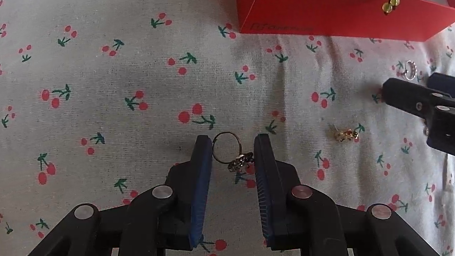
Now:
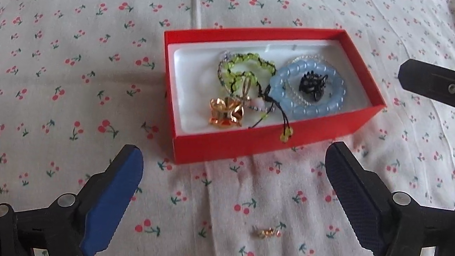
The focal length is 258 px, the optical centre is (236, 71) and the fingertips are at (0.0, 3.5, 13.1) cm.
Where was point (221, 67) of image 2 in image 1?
out of view
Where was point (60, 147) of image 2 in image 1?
[81, 6]
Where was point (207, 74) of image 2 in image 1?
out of view
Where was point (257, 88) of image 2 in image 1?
out of view
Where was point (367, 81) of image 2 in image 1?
out of view
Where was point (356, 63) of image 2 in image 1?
out of view
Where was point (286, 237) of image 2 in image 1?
[365, 144]
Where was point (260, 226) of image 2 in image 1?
[338, 126]
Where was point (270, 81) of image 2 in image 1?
out of view
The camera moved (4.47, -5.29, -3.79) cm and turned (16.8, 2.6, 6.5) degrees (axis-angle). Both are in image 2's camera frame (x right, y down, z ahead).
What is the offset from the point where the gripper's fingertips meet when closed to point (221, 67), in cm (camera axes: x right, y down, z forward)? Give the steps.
Match in image 1: out of view, so can't triangulate
Depth ≈ 20.9 cm
Right of the camera = (x − centre x) × depth ÷ focal length = (221 − 236) × 20.9 ÷ 258 = -1.2 cm
Down from the camera = (y − centre y) × depth ÷ focal length = (67 − 71) × 20.9 ÷ 258 = -0.3 cm
From the fingertips = (right, down, depth) − fingertips = (-1.2, -0.3, 20.9) − (0.0, 3.5, 13.1) = (-1.2, -3.8, 7.8) cm
Would closing now pinch that exact spot? no
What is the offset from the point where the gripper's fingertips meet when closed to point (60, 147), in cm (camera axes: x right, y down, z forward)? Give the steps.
Match in image 1: (81, 6)
Lens distortion: too large to triangulate
Depth ≈ 17.4 cm
Right of the camera ≈ -14.8 cm
Down from the camera ≈ 6.4 cm
From the fingertips = (right, down, depth) − fingertips = (-14.8, 6.4, 17.4) − (0.0, 3.5, 13.1) = (-14.8, 2.9, 4.3) cm
Would closing now pinch that exact spot? no
